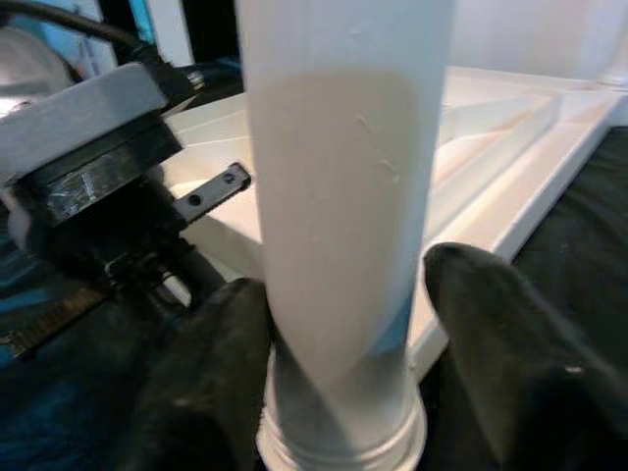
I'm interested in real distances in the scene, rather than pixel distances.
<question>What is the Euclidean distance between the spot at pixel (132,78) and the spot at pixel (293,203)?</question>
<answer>6.5cm.</answer>
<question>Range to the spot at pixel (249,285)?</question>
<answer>8.8cm.</answer>
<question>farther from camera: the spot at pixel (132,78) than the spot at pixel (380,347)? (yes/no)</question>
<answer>Yes.</answer>
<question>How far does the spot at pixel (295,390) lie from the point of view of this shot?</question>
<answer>8.6cm.</answer>
